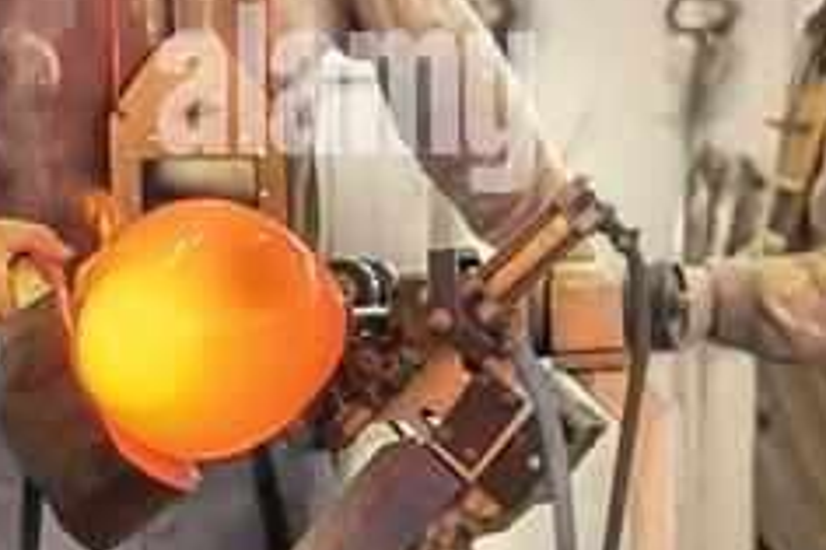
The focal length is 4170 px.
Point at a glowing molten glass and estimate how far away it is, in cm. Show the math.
Pixel: (204, 331)
Edges: (75, 359), (337, 299)
Apparent span = √((337 - 75)² + (359 - 299)²) = 269 px
True span ≈ 22.6 cm
Depth = focal length · true span / apparent span = 4170 · 22.6 / 269 = 350.3 cm
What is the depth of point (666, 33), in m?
4.00
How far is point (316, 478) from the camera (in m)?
3.79
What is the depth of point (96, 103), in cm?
378.7
